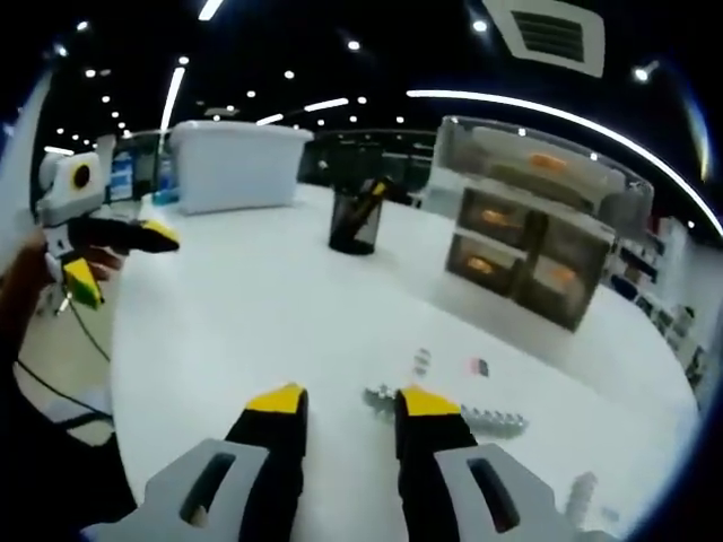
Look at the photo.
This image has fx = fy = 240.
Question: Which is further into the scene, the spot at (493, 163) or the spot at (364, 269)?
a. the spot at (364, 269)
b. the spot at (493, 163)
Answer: a

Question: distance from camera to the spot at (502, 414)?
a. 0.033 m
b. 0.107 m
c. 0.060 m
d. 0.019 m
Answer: b

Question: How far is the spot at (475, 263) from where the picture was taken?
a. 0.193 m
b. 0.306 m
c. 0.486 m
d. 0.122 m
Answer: b

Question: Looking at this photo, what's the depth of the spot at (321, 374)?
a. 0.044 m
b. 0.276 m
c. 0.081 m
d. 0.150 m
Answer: d

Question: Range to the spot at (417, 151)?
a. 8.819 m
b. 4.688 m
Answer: b

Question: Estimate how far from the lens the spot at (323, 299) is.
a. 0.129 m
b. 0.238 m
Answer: b

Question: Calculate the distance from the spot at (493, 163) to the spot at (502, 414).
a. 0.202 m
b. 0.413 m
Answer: a

